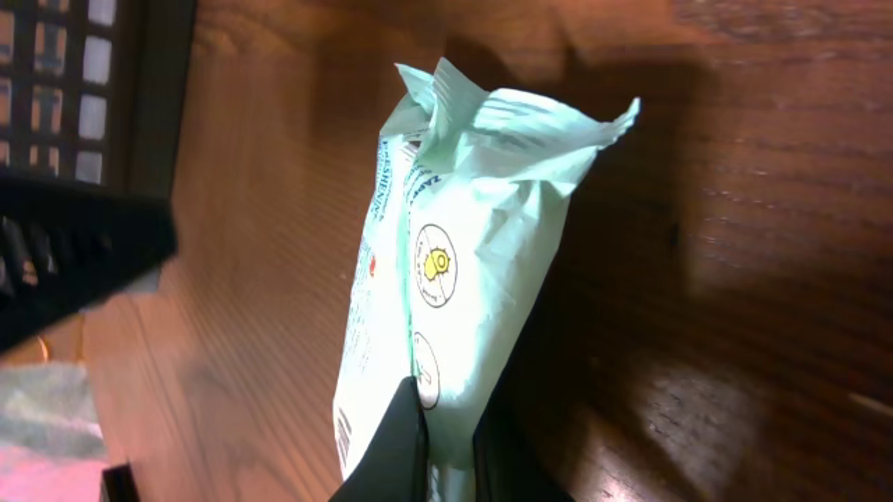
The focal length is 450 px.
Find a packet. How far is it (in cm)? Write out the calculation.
Pixel: (489, 152)
Edges: (431, 466), (516, 91)
Apparent size = √((516 - 431)² + (466 - 91)²) = 385 px
Physical size ≈ 6.7 cm
Distance from the camera = focal length · physical size / apparent size = 450 · 6.7 / 385 = 7.8 cm
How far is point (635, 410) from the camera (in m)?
0.092
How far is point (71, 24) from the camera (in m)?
0.267
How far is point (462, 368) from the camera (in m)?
0.066
